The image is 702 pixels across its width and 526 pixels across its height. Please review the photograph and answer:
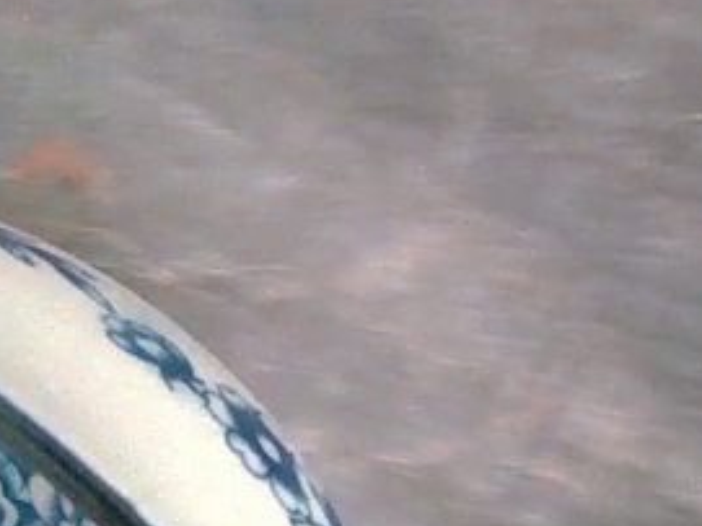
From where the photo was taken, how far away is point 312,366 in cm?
23.2

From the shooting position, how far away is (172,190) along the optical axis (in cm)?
21.9

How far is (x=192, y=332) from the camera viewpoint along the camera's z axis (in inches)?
8.77

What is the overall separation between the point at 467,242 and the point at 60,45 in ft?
0.32

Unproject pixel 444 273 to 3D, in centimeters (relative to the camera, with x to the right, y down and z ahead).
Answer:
(2.2, 0.3, 23.9)

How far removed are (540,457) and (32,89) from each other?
144 mm

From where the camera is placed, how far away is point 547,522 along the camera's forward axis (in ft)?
0.83

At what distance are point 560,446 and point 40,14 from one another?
155 millimetres

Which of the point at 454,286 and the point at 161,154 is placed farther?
the point at 454,286

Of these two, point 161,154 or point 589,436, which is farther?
point 589,436

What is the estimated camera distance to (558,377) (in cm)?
25.1

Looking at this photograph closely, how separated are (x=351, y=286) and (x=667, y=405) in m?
0.09

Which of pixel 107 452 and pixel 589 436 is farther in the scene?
pixel 589 436

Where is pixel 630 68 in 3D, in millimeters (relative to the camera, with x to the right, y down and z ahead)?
(67, -46, 248)

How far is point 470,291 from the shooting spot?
24.1cm

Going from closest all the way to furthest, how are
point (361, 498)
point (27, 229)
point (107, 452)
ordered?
point (107, 452) < point (27, 229) < point (361, 498)

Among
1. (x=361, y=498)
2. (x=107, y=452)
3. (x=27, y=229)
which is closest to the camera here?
(x=107, y=452)

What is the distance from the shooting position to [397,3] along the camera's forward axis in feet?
0.75

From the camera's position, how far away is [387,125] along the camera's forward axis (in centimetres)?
23.1

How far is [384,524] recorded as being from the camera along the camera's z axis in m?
0.24

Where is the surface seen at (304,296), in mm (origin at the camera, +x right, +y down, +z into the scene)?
(-10, 8, 229)

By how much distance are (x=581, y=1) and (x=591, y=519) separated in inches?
5.06
